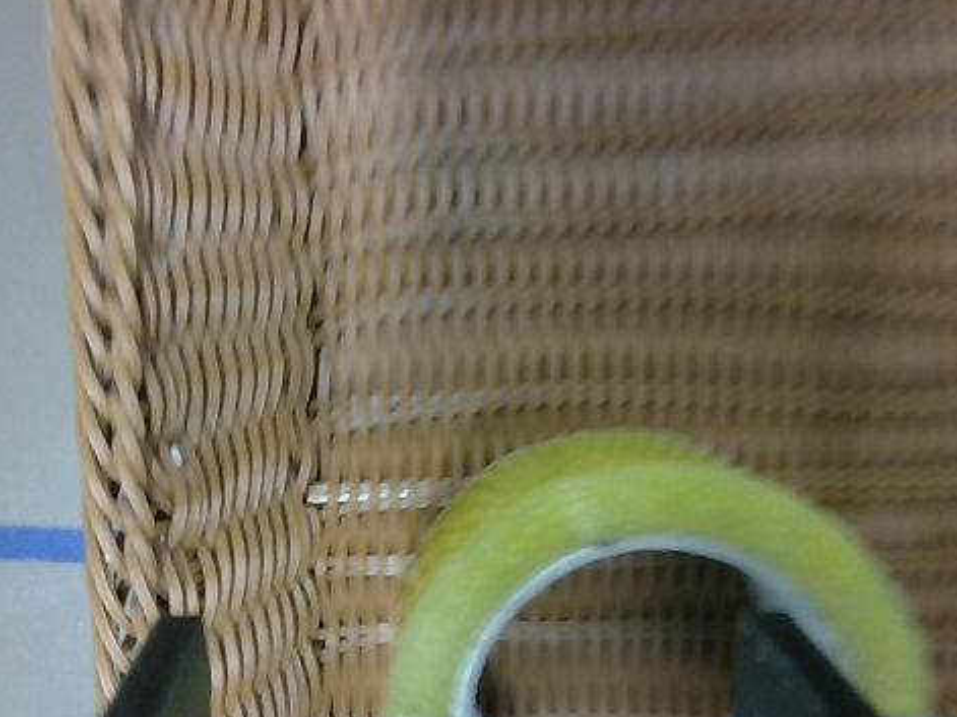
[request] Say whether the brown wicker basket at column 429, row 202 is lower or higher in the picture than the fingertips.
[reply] higher
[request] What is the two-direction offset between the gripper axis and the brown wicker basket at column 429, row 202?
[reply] 0.7 cm to the left / 7.3 cm up
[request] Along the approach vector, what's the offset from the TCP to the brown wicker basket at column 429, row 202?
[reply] around 9.7 cm
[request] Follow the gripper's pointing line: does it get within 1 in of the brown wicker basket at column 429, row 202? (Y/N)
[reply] N
